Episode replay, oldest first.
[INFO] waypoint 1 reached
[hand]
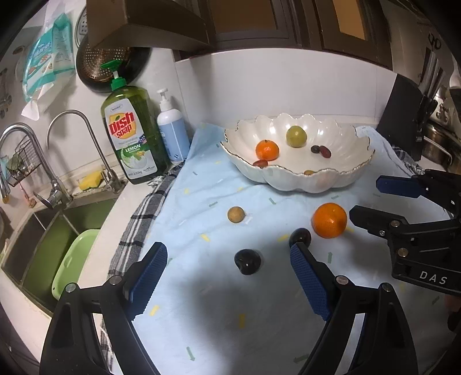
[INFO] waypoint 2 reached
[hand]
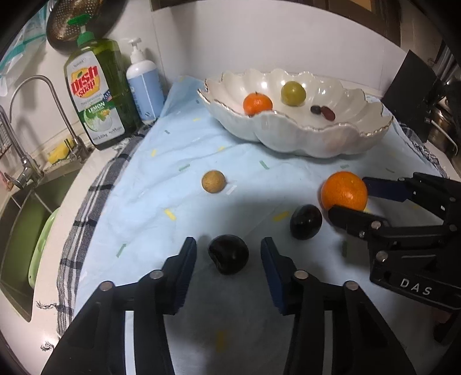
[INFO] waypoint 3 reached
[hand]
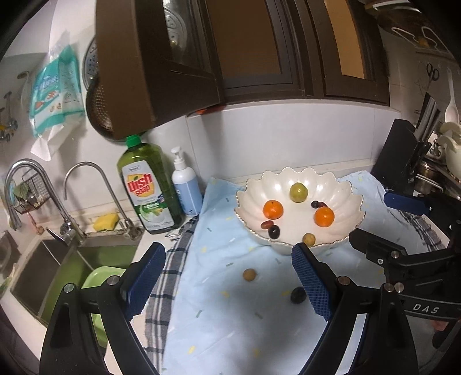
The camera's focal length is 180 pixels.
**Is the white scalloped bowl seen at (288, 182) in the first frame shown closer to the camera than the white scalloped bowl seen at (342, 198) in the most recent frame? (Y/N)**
Y.

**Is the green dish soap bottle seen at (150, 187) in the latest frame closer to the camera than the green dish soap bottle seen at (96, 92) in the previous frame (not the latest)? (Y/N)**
N.

